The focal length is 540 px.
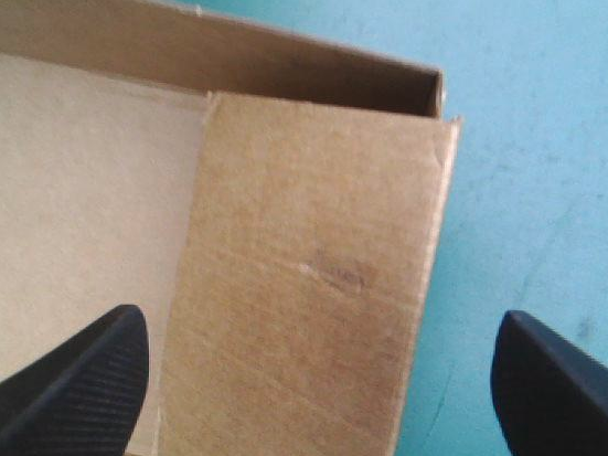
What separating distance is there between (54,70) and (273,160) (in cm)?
15.9

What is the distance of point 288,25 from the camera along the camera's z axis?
9.86 inches

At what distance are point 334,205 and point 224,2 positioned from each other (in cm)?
14.7

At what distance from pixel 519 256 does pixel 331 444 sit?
13.6cm

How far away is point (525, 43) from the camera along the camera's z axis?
0.238 metres

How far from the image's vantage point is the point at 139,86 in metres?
0.263

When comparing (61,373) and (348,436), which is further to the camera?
(348,436)

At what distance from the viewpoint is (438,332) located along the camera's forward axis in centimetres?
25.8

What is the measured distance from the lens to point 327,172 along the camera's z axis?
6.18 inches

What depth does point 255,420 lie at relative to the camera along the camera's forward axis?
0.175 m

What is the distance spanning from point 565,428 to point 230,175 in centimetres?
12.3

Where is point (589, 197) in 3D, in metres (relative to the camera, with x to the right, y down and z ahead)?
(0.128, -0.014, 0.243)

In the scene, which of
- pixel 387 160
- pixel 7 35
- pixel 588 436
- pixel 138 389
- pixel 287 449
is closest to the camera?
pixel 588 436

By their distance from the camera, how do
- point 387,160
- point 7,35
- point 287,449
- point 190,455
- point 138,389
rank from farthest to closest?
point 7,35
point 190,455
point 287,449
point 387,160
point 138,389

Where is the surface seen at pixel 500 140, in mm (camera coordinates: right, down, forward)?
(89, -40, 245)

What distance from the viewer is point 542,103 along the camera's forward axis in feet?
0.789

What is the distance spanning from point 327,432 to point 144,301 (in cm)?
14.5

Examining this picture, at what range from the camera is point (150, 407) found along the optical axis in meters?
0.278

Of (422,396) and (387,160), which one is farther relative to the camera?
(422,396)

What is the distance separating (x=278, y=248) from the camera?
169 millimetres

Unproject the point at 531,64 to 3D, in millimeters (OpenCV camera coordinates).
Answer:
(101, -73, 239)

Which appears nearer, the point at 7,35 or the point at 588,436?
the point at 588,436

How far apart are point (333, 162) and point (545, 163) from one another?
134mm
